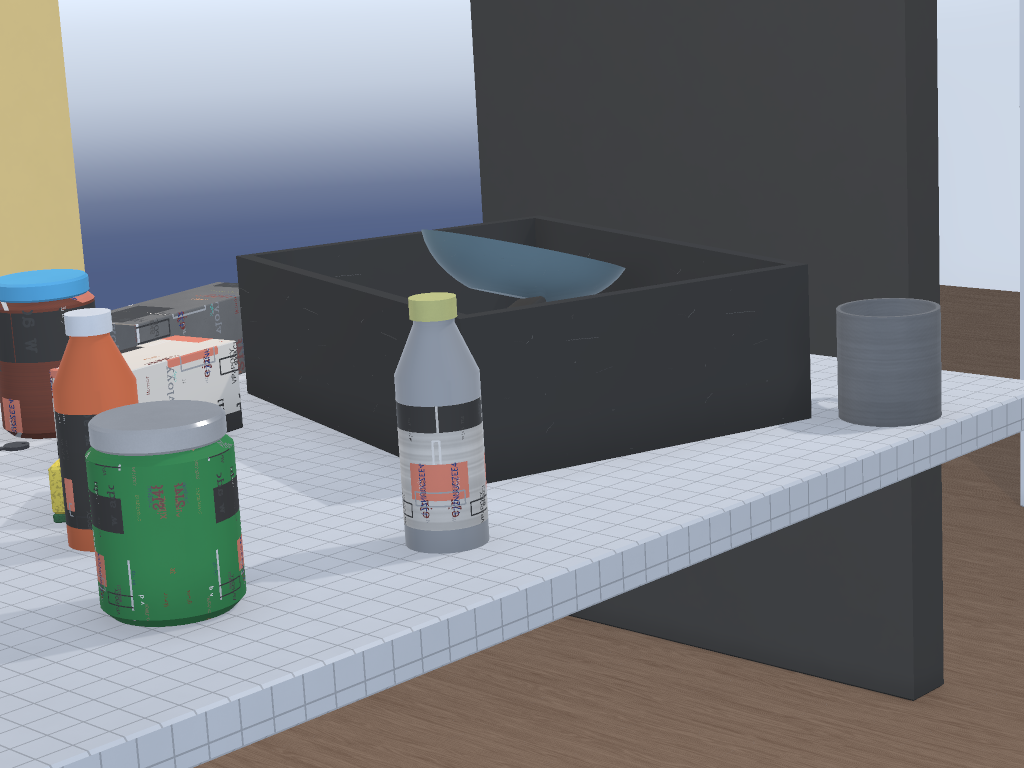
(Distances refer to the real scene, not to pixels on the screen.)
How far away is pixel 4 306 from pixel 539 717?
1.669 m

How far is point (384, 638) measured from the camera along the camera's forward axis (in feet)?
3.834

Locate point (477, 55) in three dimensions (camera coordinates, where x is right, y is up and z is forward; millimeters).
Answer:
(-58, 550, 3513)

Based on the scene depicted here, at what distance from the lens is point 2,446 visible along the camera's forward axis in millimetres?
1657

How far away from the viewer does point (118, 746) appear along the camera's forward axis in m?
1.040

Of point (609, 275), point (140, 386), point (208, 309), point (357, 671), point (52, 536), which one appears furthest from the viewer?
point (208, 309)

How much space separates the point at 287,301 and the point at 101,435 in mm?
524

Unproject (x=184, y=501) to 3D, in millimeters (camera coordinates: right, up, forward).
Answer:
(-186, -67, 1190)

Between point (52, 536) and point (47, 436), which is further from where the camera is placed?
point (47, 436)

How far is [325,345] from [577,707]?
1.657m

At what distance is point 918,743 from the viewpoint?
2.996 metres

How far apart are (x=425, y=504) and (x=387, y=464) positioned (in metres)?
0.235

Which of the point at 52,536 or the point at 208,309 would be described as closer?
the point at 52,536

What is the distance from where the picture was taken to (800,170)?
10.185 feet

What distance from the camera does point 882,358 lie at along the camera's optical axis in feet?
5.131

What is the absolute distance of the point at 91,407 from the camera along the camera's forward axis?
1344 mm

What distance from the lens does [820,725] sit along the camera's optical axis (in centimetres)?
308.2

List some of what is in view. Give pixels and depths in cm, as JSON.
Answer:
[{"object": "jar", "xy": [35, 344], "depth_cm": 166.3}, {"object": "mug", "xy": [889, 362], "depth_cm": 156.3}]
